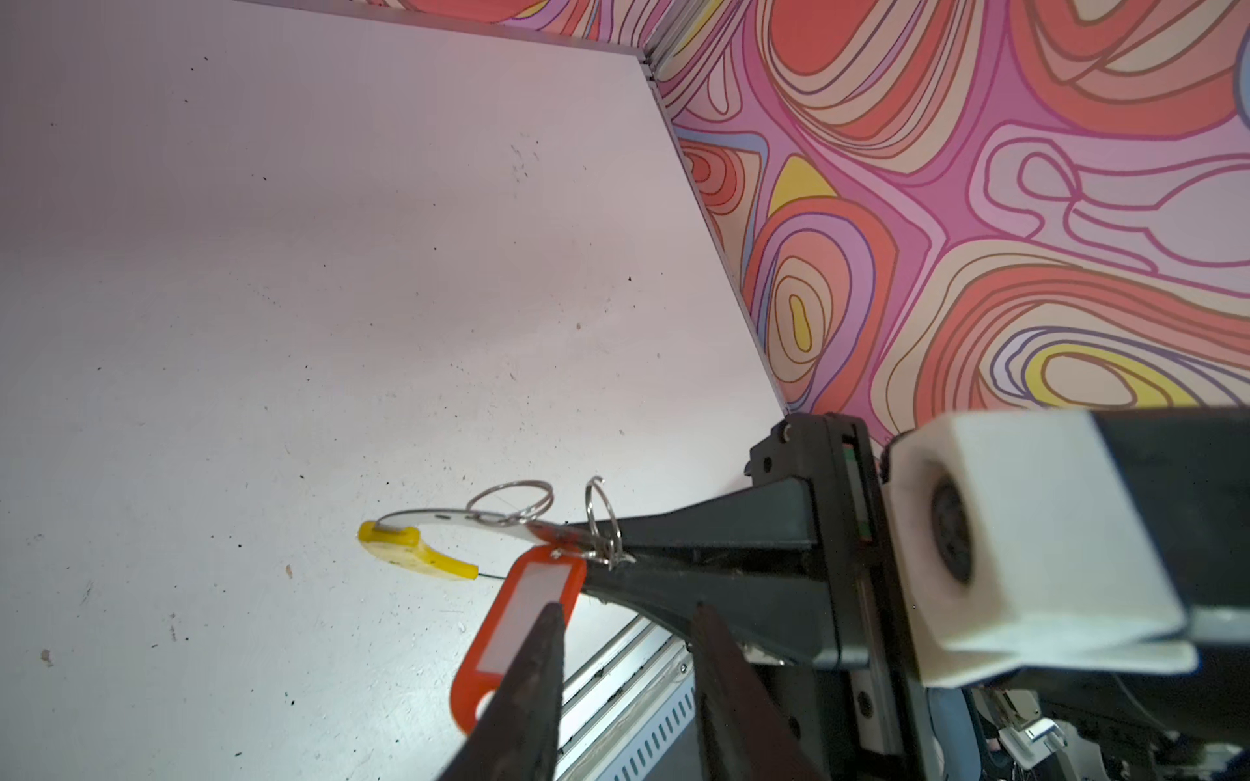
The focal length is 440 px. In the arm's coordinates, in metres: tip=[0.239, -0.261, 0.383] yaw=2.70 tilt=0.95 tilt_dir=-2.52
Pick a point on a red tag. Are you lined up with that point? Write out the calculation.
Red tag: at (544, 578)
Going straight down, the gripper lands at: (386, 564)
Error right in the image ≈ -0.003 m
Error up in the image ≈ 0.009 m, after correcting for the viewing angle (in raw pixels, the point is below the landing spot)
Image right, in the arm's axes = (cos(yaw), sin(yaw)) = (cos(2.70), sin(2.70)) = (-0.904, 0.427)
Image up, in the arm's axes = (-sin(yaw), cos(yaw)) = (-0.427, -0.904)
Move = error right × image right + error up × image up = -0.003 × (-0.904, 0.427) + 0.009 × (-0.427, -0.904) = (-0.001, -0.009) m
New position = tip + move = (0.239, -0.261) + (-0.001, -0.009) = (0.238, -0.270) m
Length of the move = √((-0.001)² + (-0.009)²) = 0.009 m
Lined up (within 0.02 m)? 0.009 < 0.02, so yes
